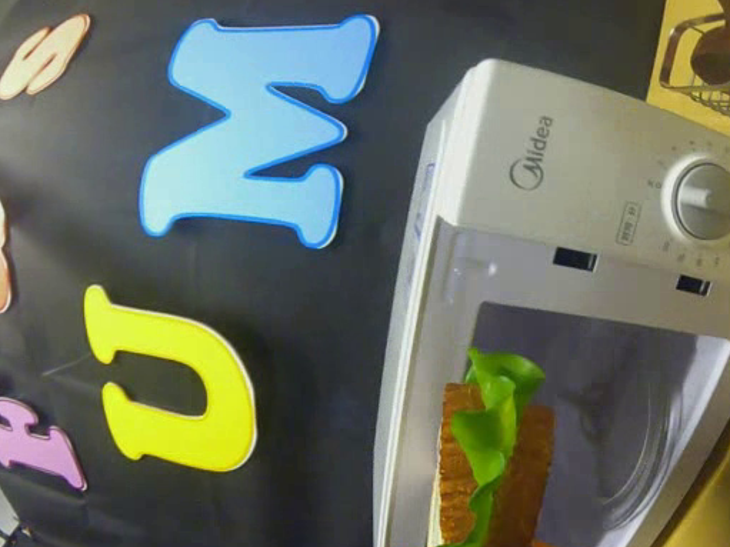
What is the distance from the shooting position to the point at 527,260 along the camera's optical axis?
0.185 meters

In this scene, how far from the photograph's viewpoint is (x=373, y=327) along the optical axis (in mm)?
563

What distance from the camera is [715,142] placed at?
154mm

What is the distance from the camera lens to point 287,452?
609mm

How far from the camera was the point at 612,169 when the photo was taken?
0.529 ft

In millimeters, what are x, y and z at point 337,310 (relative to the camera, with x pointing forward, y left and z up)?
(565, 34, -51)

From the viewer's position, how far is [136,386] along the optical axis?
0.625 metres

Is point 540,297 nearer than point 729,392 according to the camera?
Yes

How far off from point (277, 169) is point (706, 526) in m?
0.614

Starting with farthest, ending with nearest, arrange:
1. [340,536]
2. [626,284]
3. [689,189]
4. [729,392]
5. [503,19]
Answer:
1. [340,536]
2. [503,19]
3. [729,392]
4. [626,284]
5. [689,189]

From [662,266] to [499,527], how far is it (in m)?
0.145

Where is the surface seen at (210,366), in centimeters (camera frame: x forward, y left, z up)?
(59.4, 21.8, -13.3)

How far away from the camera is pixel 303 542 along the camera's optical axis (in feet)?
2.075

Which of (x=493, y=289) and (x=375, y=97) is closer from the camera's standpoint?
(x=493, y=289)

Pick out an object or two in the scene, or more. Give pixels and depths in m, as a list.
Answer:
- food (495,463): 0.101 m

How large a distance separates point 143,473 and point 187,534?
151 mm

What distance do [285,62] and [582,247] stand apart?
0.501 meters

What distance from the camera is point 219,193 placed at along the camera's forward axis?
560 millimetres
